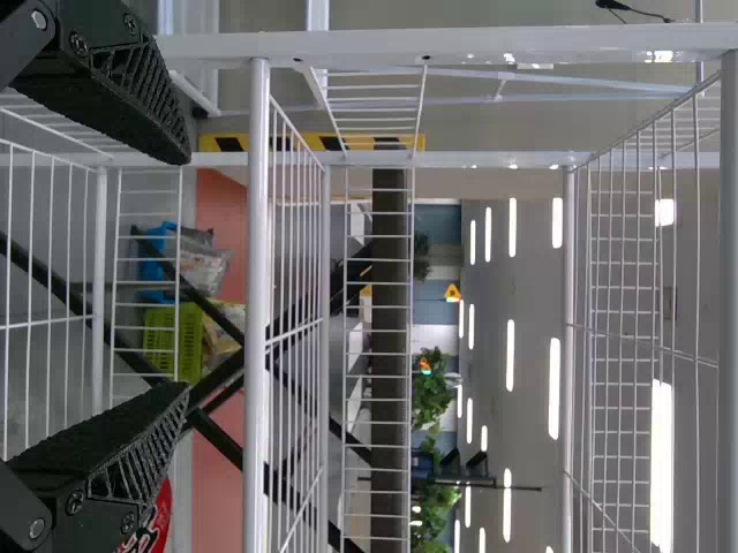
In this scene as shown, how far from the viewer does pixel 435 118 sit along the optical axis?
1526mm

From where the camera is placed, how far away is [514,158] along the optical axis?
0.50 meters

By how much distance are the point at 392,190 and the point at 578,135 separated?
47.87 inches

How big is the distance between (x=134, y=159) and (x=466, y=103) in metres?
1.22

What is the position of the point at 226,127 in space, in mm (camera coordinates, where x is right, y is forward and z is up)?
(-509, 1623, 522)

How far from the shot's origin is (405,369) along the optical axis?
525mm

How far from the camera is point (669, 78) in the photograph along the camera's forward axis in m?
1.45

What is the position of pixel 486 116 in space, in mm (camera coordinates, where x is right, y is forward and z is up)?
(394, 1509, 520)

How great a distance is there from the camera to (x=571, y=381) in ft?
1.64

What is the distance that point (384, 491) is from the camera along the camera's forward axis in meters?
0.52

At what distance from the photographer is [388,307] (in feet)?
1.71

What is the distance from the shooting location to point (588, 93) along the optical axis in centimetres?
147.7

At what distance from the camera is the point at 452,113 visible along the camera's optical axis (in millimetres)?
1521

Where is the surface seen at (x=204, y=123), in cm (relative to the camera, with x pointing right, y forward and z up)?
(-59.0, 162.8, 53.6)
